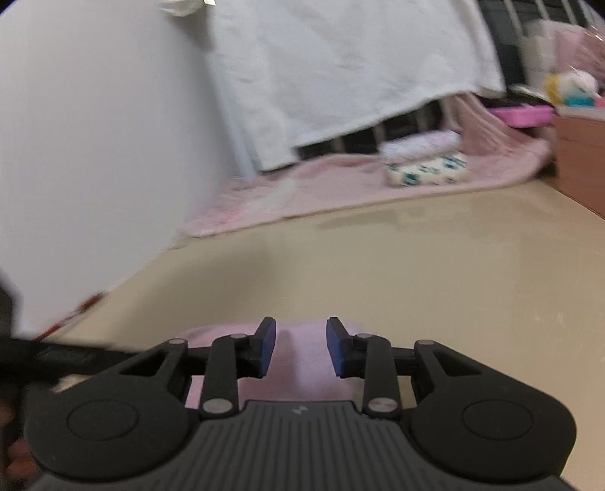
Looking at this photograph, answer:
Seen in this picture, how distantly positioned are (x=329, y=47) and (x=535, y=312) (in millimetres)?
782

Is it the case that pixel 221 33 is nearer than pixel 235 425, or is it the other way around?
pixel 235 425

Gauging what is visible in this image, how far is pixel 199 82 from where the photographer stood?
2.606 ft

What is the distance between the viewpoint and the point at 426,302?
203 millimetres

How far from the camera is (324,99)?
0.705 meters

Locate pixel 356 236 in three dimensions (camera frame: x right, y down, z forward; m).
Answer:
(0.069, -0.025, 0.355)

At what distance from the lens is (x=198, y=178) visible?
0.798 meters

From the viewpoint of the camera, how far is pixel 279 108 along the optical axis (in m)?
0.738

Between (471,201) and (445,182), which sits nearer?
(471,201)

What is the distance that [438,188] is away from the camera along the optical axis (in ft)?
1.402

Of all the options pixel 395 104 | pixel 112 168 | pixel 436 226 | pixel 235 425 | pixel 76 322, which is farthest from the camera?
pixel 395 104

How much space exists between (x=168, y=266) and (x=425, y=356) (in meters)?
0.492

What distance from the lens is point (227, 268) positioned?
0.384m

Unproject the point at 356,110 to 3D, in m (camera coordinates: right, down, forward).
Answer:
(0.150, -0.402, 0.695)

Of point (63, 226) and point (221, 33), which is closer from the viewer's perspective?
point (63, 226)

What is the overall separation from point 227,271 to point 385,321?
24.0 cm

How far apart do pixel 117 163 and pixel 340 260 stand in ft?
1.900

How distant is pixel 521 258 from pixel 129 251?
0.708 metres

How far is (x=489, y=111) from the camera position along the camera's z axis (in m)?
0.491

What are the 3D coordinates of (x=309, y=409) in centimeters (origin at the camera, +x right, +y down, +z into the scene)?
(0.2, 3.3, 5.4)

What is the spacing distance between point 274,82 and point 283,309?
0.713 metres

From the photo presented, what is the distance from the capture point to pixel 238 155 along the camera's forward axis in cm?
98.5

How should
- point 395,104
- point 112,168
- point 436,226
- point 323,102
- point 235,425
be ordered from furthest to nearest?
point 323,102, point 395,104, point 112,168, point 436,226, point 235,425
